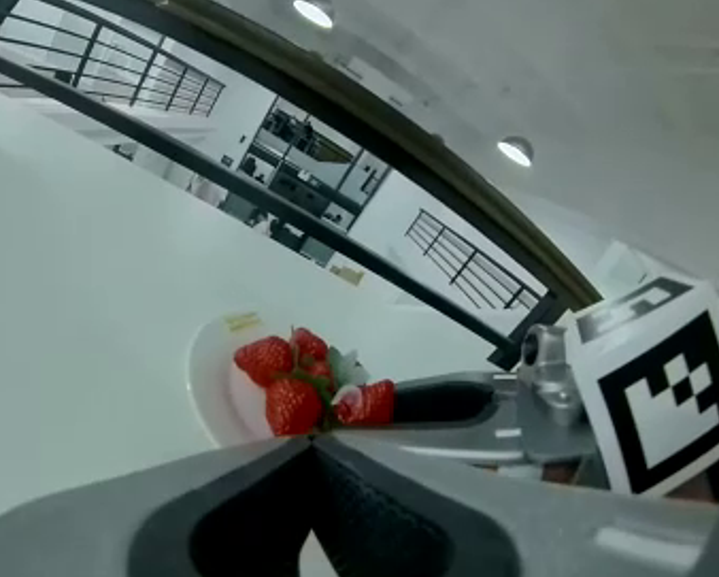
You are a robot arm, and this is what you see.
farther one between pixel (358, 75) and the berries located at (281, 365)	Pixel (358, 75)
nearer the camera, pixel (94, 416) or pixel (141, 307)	Pixel (94, 416)
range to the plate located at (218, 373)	18.0 centimeters
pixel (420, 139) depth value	50.1 centimeters
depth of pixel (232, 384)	18.0 centimeters
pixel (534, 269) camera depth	65.5 centimeters
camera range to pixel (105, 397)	12.7 centimeters
